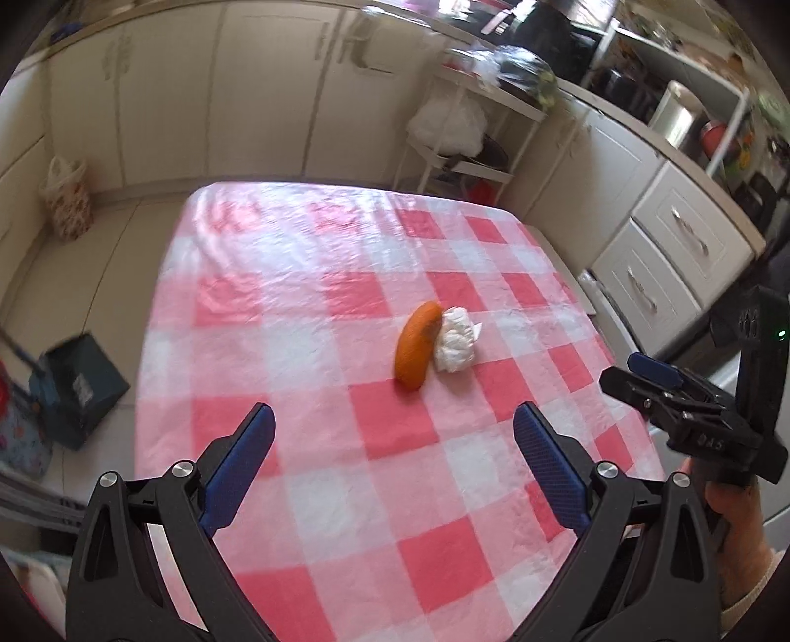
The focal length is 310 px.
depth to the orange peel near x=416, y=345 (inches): 9.1
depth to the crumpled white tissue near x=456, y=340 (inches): 9.6
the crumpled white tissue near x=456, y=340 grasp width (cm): 3.2
